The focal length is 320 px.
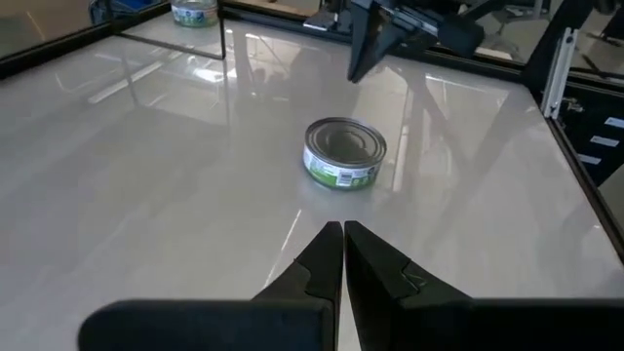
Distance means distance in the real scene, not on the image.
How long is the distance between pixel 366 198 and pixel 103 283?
0.766ft

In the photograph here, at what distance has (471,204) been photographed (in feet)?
1.09

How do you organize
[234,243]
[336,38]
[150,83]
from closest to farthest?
[234,243], [150,83], [336,38]

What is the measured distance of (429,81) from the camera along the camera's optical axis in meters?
0.55

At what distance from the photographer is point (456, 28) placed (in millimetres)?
268

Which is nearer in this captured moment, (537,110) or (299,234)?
(299,234)

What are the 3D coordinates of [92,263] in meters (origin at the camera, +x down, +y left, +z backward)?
(0.064, 0.169, -0.237)

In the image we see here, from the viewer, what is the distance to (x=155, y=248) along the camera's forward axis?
0.25 metres

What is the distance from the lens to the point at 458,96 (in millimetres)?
518

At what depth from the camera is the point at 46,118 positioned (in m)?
0.36

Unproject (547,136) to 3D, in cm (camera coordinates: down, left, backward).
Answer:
(-6.2, -33.9, -45.6)

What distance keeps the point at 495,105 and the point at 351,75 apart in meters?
0.31

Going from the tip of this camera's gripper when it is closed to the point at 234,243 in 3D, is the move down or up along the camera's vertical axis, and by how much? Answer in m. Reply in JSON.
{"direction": "down", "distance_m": 0.035}

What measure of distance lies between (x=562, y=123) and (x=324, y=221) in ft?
1.90

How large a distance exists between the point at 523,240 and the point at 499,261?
45 millimetres

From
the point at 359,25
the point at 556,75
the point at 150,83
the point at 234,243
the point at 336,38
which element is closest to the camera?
the point at 234,243

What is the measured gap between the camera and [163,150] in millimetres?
339

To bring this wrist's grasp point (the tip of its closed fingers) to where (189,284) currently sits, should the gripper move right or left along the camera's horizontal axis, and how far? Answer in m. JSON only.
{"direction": "left", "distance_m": 0.103}

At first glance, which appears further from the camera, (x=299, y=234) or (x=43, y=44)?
(x=43, y=44)

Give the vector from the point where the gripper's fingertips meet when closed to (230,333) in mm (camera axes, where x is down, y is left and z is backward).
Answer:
(-2, 20, 74)

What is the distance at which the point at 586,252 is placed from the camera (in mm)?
303

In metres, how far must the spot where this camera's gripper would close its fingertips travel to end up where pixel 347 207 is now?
0.20

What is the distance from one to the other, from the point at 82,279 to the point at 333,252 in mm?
235

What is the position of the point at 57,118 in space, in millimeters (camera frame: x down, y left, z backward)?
(-70, 296, -359)

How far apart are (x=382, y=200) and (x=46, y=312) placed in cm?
28.1

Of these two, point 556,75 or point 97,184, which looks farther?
point 556,75

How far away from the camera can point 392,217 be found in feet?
1.00
